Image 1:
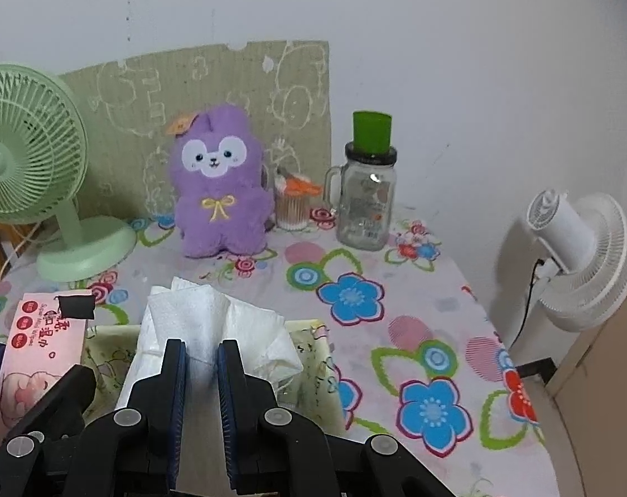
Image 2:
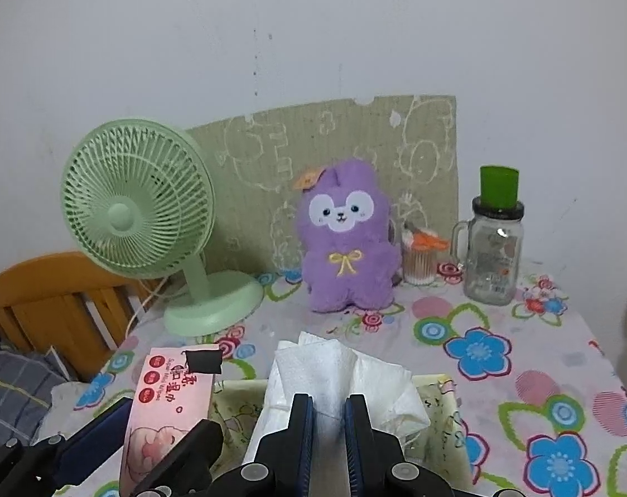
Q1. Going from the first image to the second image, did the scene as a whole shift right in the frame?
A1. Yes

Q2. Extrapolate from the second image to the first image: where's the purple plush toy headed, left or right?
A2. Left

